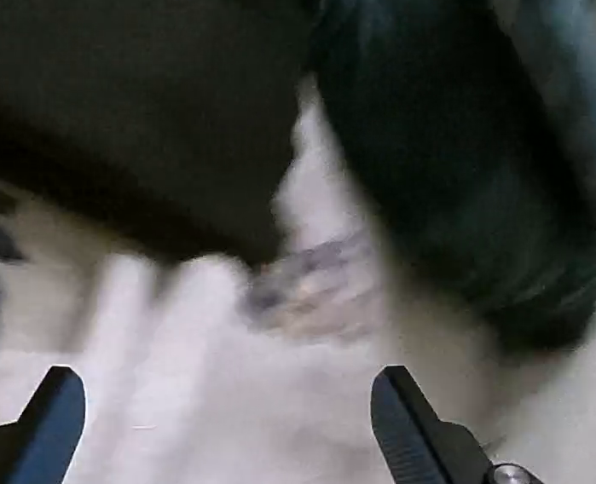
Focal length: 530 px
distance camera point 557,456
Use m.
0.773
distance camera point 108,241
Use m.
0.190
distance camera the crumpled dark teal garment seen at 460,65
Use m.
0.379
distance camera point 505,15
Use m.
0.364
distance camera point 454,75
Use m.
0.378
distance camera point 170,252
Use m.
0.214
